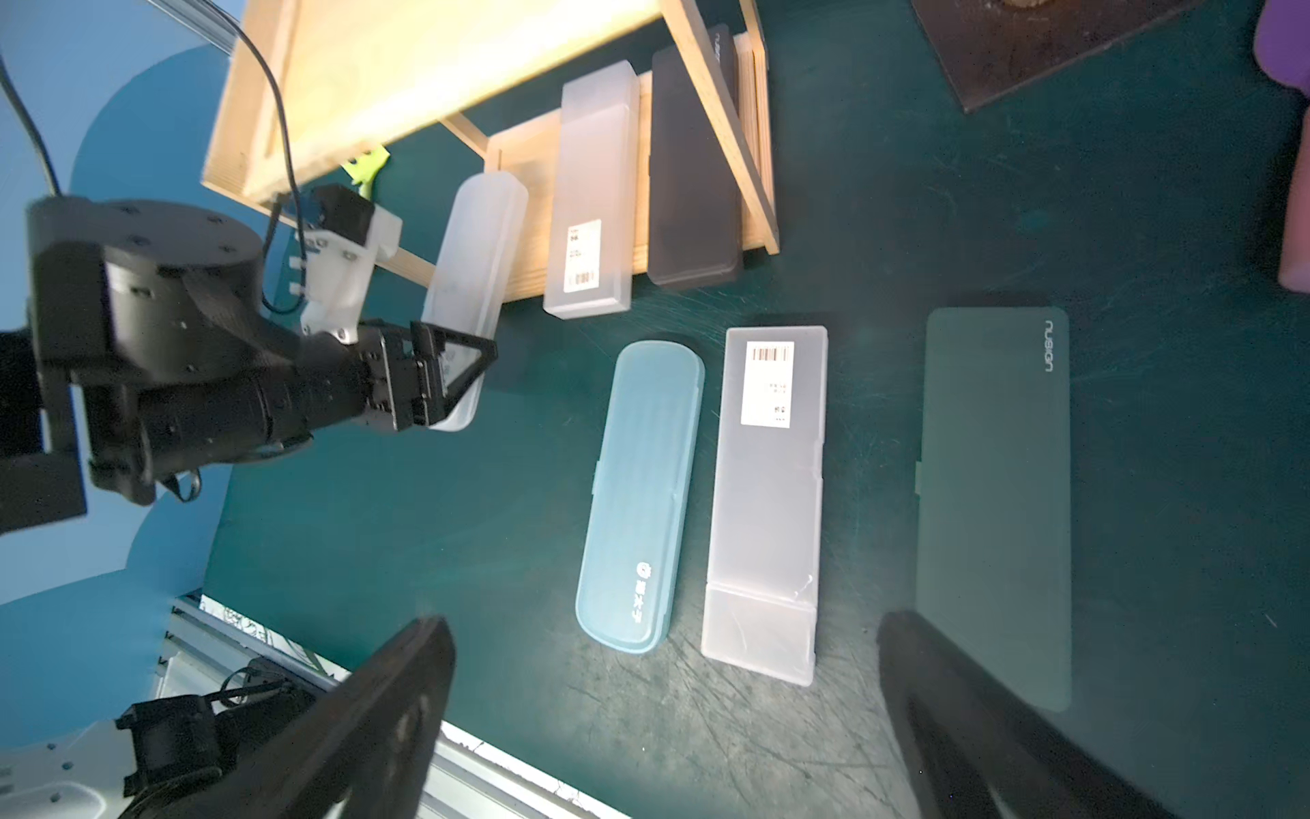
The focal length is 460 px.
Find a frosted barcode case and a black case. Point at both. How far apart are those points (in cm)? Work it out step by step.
Frosted barcode case: at (593, 217), depth: about 38.8 cm
Black case: at (693, 185), depth: about 35.6 cm
Gap in the image plane: about 8.2 cm
Depth gap = 38.8 - 35.6 = 3.2 cm
Straight-line distance = sqrt(gap in the image plane^2 + depth gap^2) = sqrt(8.2^2 + 3.2^2) = 8.8 cm
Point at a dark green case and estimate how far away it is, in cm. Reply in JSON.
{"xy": [993, 467], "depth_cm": 26.3}
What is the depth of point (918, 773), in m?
0.083
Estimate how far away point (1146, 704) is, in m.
0.232
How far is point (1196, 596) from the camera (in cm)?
23.2
